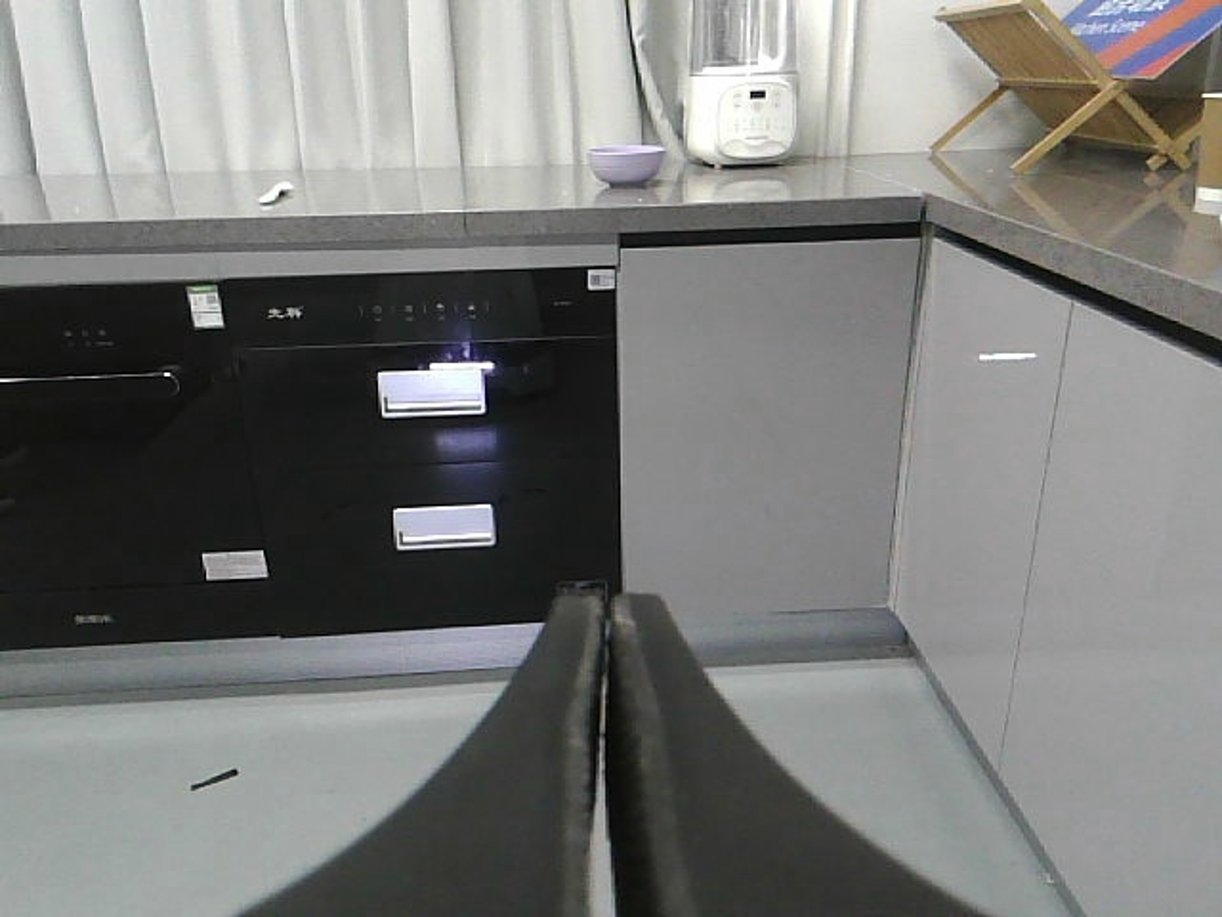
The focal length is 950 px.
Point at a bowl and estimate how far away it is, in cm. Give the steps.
Location: (631, 163)
Opposite edges: (590, 165), (659, 165)
Size in pixels = 659 - 590 = 69 px
Real size ~ 11.2 cm
Depth = focal length * real size / size in pixels = 950 * 11.2 / 69 = 154.2 cm
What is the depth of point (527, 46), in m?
1.880
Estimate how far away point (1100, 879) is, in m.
1.067
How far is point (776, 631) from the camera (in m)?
1.689
